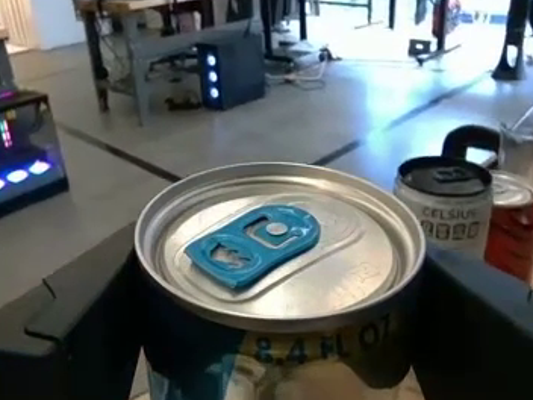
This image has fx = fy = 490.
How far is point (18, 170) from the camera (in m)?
2.40
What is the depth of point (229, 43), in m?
3.44
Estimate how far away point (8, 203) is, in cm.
238.1
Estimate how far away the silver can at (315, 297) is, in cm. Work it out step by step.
Actual size ≈ 4.5 cm
Opposite edges: (146, 297), (412, 297)
Apparent size = 412 − 146 = 266 px
Depth = focal length × actual size ÷ apparent size = 490 × 4.5 ÷ 266 = 8.3 cm
